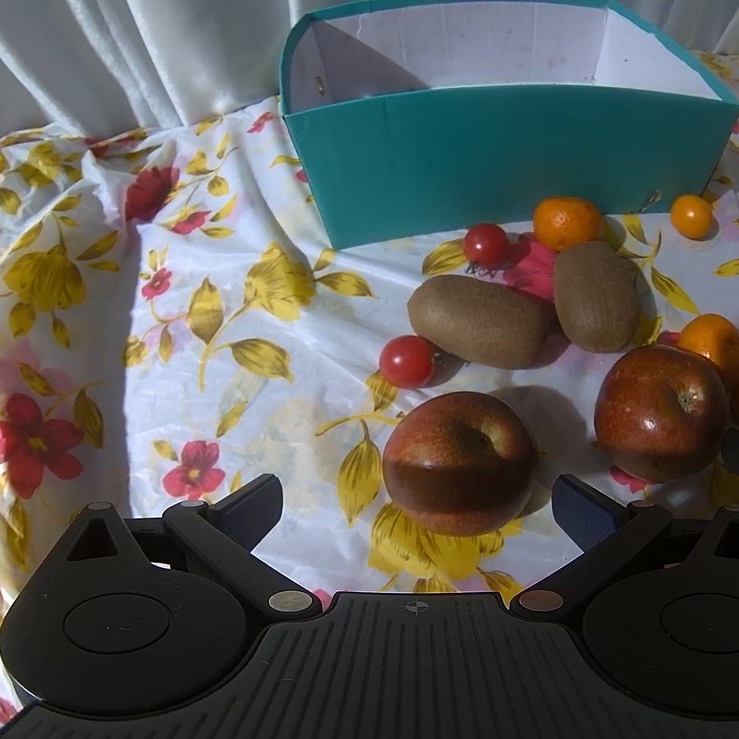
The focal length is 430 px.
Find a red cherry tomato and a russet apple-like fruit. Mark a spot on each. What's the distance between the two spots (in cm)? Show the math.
Red cherry tomato: pixel (406, 360), depth ≈ 21.2 cm
Russet apple-like fruit: pixel (459, 460), depth ≈ 15.9 cm
Offset across the image ≈ 4.5 cm
Depth offset = 21.2 − 15.9 = 5.3 cm
Total distance = √(offset across the image² + depth offset²) = √(4.5² + 5.3²) = 7.0 cm
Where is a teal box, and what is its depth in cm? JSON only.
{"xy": [428, 116], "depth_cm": 18.5}
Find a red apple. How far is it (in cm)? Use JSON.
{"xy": [661, 411], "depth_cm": 15.8}
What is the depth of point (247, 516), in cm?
11.5
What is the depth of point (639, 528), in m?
0.081
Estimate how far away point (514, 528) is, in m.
0.195
